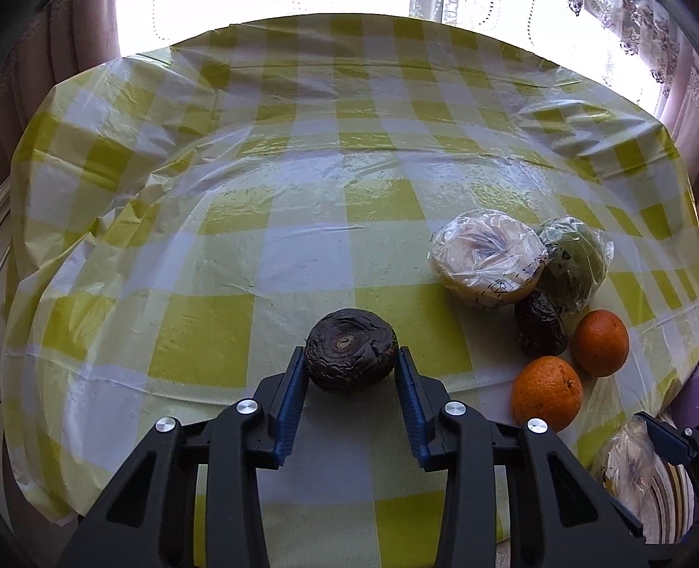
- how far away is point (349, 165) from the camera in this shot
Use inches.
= 9.4
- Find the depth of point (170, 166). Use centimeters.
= 23.9
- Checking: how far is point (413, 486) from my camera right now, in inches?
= 3.7
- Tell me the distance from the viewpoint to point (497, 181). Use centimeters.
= 23.3
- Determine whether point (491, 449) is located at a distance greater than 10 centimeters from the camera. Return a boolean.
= false
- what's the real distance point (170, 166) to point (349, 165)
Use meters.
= 0.196
